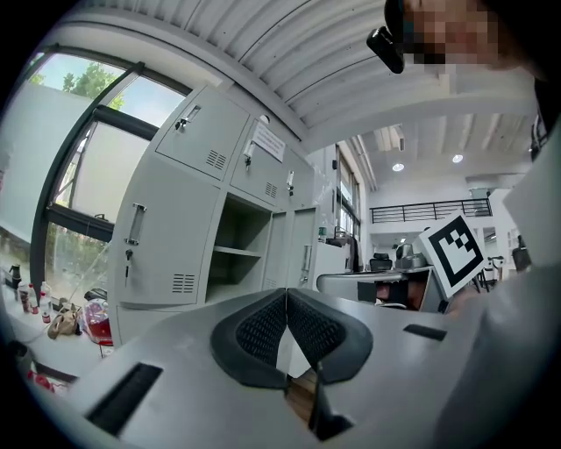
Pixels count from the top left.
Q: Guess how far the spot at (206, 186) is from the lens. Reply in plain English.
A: The depth is 0.415 m.
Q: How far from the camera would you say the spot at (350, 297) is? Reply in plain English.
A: The camera is 0.126 m from the spot at (350, 297).
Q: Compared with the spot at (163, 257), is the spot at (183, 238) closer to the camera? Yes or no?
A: No.
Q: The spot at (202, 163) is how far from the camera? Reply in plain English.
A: Around 0.405 m.
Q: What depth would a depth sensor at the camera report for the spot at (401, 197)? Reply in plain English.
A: It's 4.600 m away.
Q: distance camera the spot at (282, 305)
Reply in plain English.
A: Estimated at 0.095 m.
